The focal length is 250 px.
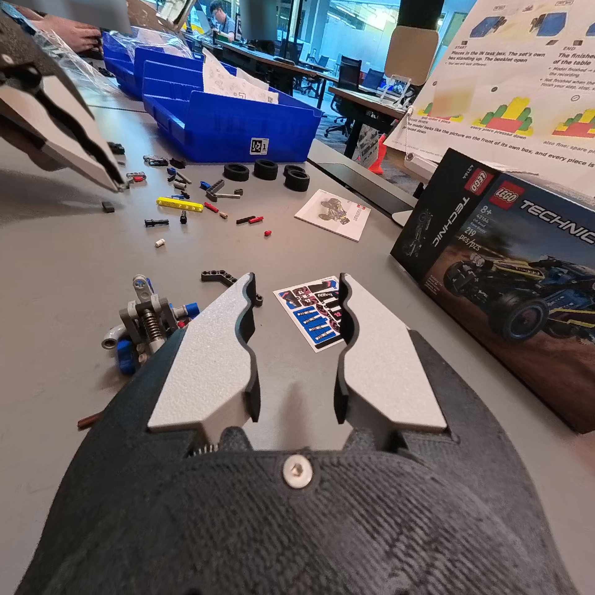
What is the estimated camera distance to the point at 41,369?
156mm

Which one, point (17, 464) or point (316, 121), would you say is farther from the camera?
point (316, 121)

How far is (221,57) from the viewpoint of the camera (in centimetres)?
319.4

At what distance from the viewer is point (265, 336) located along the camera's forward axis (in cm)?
21.4

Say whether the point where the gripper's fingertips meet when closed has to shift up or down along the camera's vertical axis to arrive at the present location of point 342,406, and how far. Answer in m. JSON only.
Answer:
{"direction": "down", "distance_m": 0.047}

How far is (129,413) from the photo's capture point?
2.50 inches

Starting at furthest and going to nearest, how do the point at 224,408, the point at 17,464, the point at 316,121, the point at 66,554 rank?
1. the point at 316,121
2. the point at 17,464
3. the point at 224,408
4. the point at 66,554

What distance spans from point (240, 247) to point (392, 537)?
0.29 meters

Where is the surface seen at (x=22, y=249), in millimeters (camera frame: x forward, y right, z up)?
(220, -242, 43)

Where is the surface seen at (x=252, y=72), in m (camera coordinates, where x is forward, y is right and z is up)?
(2.884, -0.524, 2.604)

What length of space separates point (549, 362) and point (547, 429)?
5.6 centimetres

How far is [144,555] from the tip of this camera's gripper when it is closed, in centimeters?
12.8

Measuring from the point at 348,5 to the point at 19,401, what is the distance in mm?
7584

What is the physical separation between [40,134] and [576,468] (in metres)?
0.52

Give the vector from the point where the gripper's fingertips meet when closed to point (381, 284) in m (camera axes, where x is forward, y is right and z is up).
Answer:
(0.155, 0.103, 0.002)

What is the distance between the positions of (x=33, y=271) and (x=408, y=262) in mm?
387

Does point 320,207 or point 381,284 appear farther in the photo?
point 320,207

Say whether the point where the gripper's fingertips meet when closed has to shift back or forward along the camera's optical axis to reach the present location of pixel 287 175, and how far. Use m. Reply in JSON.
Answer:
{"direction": "forward", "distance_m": 0.297}

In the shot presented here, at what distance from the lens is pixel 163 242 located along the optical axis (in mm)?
265

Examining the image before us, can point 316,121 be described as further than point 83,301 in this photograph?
Yes

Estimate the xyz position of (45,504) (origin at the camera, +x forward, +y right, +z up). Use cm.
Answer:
(11.7, -11.8, -9.7)

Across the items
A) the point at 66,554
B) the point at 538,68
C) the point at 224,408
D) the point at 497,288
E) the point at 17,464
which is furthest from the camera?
the point at 538,68

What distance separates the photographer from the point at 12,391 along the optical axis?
5.72 inches

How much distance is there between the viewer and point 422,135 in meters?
0.37

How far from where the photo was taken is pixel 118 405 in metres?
0.07

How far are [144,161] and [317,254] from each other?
0.32m

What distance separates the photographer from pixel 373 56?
494.5 cm
